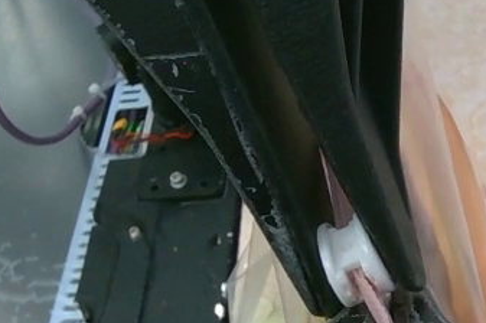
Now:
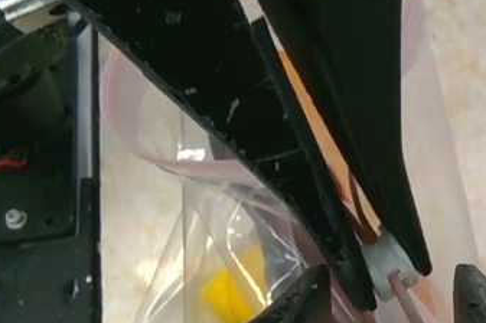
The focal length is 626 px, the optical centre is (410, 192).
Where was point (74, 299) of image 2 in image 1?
[216, 250]
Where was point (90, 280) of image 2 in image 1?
[230, 235]
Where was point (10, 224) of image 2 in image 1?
[174, 184]
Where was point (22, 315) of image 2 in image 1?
[175, 258]
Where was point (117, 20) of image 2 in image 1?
moved
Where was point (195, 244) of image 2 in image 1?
hidden
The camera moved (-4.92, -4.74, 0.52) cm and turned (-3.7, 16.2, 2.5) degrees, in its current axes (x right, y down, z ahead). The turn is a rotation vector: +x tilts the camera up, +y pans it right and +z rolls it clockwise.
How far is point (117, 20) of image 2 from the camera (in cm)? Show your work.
In image 1: it moved, so can't triangulate
Estimated depth ≈ 7.6 cm
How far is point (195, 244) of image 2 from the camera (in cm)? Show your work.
In image 1: hidden, so can't triangulate
Estimated depth ≈ 44.0 cm
